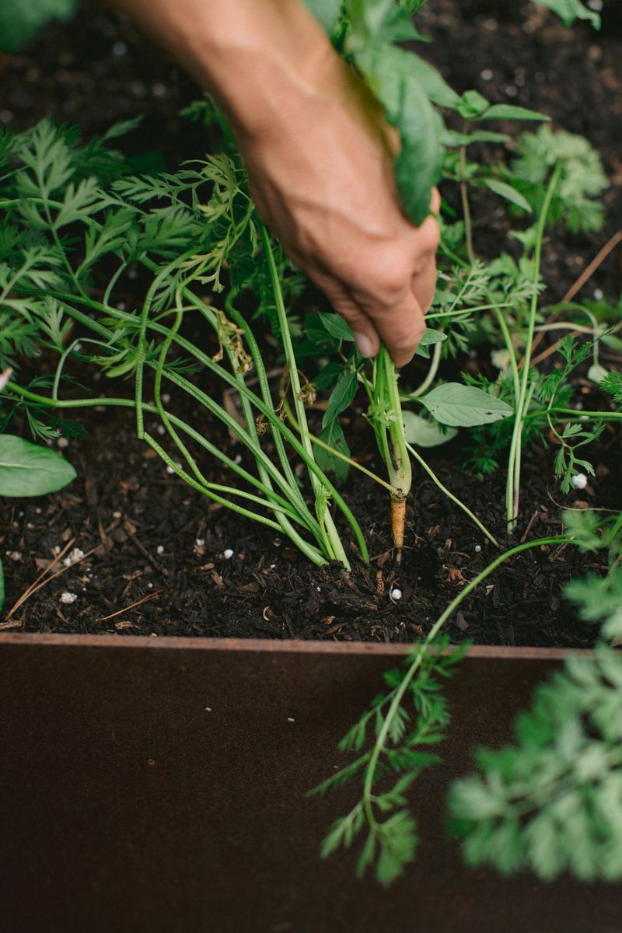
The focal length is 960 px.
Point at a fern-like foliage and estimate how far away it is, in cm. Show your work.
Location: (393, 761)
Edges: (357, 873), (439, 638)
Span in the image = √((439 - 357)² + (873 - 638)²) = 249 px
Physical span ≈ 10.9 cm
Distance from the camera = focal length × physical span / span in the image = 960 × 10.9 / 249 = 42.0 cm
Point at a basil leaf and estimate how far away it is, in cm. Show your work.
Location: (464, 405)
Edges: (419, 400), (513, 411)
Span in the image = √((513 - 419)² + (411 - 400)²) = 95 px
Physical span ≈ 4.8 cm
Distance from the camera = focal length × physical span / span in the image = 960 × 4.8 / 95 = 48.5 cm
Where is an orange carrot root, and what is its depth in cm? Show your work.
Location: (398, 522)
Edges: (397, 496), (398, 563)
Span in the image = √((398 - 397)² + (563 - 496)²) = 67 px
Physical span ≈ 3.5 cm
Distance from the camera = focal length × physical span / span in the image = 960 × 3.5 / 67 = 50.1 cm
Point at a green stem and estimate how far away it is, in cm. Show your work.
Location: (525, 367)
Edges: (508, 526), (559, 165)
Span in the image = √((559 - 508)² + (526 - 165)²) = 365 px
Physical span ≈ 19.6 cm
Distance from the camera = focal length × physical span / span in the image = 960 × 19.6 / 365 = 51.6 cm
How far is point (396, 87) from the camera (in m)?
0.35
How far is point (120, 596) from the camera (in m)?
0.53
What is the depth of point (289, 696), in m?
0.47
